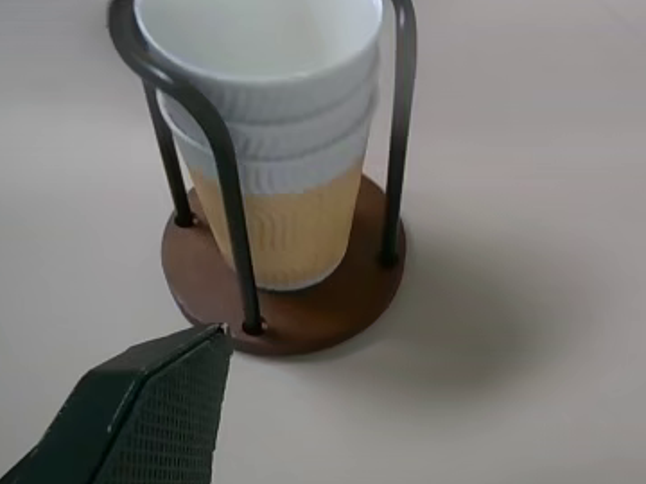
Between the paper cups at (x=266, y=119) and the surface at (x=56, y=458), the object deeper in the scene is the paper cups at (x=266, y=119).
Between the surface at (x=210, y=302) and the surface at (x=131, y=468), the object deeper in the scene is the surface at (x=210, y=302).
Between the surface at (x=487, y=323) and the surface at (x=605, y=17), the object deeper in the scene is the surface at (x=605, y=17).
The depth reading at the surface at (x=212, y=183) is 0.242 meters.
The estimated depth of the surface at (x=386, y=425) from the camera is 0.261 meters.
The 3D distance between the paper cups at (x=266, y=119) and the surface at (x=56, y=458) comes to 0.156 meters.
